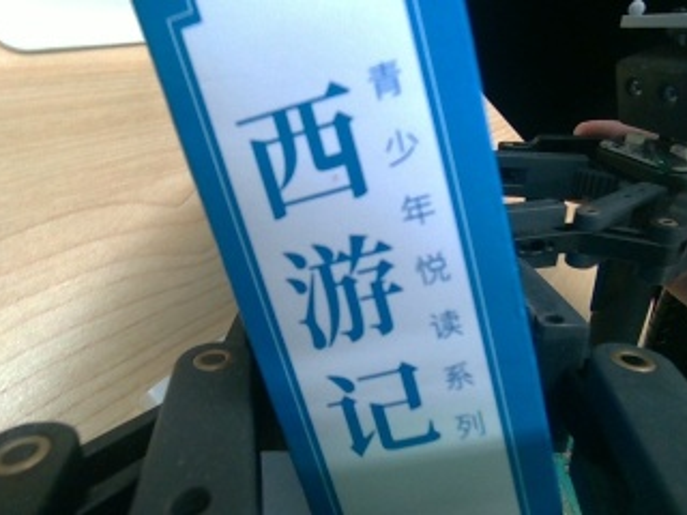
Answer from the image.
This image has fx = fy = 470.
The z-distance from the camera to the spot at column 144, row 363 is 16.5 cm.
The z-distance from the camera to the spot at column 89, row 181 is 19.0 cm.
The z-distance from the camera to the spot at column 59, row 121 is 19.6 cm.
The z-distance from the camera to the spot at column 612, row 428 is 6.3 cm.
